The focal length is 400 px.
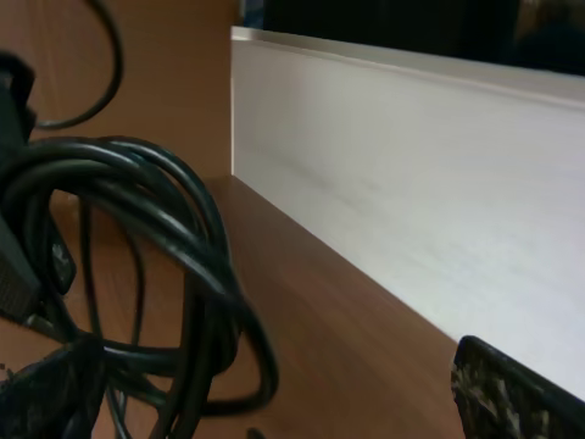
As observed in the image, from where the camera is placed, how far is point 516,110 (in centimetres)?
48.5

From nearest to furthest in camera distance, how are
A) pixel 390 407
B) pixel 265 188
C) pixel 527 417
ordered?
pixel 527 417 < pixel 390 407 < pixel 265 188

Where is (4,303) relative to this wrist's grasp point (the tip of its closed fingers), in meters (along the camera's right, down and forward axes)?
(-0.090, -0.007, 0.029)

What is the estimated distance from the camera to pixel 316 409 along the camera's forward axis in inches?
19.44

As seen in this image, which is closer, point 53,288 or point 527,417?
point 527,417

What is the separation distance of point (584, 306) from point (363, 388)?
28.0cm

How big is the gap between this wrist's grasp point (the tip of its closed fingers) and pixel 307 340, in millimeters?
524

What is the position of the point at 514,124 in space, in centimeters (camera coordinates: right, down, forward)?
(27.1, -11.6, 48.9)

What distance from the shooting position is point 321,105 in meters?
0.776

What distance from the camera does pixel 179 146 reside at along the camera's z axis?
3.376ft

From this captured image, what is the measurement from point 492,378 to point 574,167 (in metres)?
0.466

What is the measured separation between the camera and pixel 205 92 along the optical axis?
1.012 m

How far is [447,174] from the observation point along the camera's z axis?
57.7cm

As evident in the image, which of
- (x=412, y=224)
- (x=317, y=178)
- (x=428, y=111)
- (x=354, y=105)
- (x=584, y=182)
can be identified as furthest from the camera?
(x=317, y=178)

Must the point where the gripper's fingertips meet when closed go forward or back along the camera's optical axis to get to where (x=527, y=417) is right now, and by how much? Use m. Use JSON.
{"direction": "back", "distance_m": 0.025}

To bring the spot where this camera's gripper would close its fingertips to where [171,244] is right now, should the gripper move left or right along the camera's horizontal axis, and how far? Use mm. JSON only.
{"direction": "left", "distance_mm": 30}

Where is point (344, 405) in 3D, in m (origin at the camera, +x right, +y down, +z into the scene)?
(0.065, 0.235, 0.501)

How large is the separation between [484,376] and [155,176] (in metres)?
0.097

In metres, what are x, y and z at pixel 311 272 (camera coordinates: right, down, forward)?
(0.035, 0.100, 0.754)

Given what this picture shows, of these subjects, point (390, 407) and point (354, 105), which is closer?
point (390, 407)

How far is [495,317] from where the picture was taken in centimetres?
55.9

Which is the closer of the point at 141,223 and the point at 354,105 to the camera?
the point at 141,223

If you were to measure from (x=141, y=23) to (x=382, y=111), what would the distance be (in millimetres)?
587

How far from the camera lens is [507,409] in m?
0.076

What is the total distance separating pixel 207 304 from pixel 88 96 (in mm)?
909

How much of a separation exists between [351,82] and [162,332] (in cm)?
51.9

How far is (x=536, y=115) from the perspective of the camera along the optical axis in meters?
0.467
